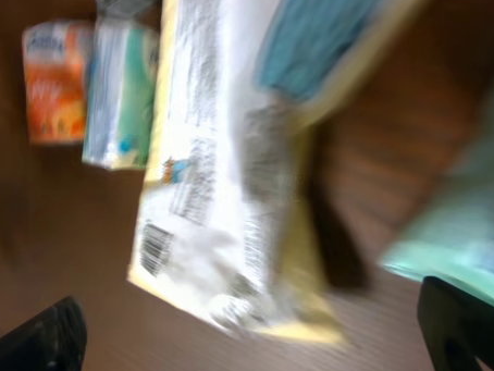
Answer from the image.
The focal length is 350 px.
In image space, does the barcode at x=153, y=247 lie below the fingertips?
no
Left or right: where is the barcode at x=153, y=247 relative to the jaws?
left
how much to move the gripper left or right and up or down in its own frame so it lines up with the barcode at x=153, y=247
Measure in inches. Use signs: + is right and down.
(-1.8, 1.3)
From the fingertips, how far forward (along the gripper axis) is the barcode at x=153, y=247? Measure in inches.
3.2
